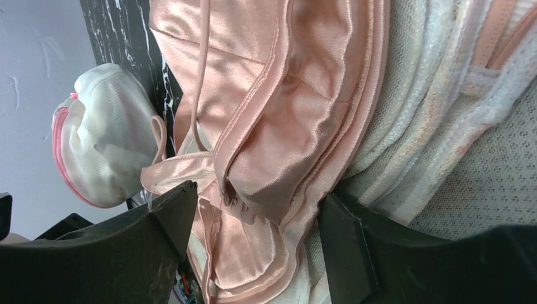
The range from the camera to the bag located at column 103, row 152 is 28.9 centimeters.
